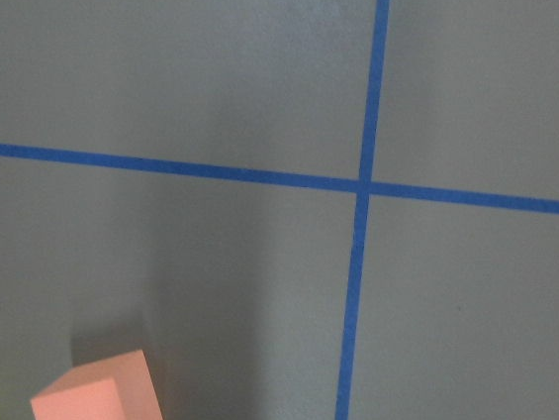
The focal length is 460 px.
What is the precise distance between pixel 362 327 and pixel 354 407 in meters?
0.06

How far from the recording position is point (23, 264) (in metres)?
0.36

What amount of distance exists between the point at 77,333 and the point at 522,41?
1.370 feet

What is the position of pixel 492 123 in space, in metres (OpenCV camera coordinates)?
(0.163, -0.067, 0.354)

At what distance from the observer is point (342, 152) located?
1.172 feet

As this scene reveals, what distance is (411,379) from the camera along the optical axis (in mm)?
357

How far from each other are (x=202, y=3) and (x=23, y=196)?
0.21 m

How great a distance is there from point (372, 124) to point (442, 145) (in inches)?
2.21

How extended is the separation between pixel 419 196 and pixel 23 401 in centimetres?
35.8

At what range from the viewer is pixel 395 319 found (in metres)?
0.36

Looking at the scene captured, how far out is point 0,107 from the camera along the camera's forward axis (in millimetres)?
366

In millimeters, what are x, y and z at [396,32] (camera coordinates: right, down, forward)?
(91, -138, 356)

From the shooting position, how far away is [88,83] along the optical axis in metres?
0.36

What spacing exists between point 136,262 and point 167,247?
0.03 metres

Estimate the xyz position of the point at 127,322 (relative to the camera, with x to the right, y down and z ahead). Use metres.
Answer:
(-0.122, 0.090, 0.363)

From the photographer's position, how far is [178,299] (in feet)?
1.19

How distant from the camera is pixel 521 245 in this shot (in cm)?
35.4

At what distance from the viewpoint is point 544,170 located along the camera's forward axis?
0.35 m
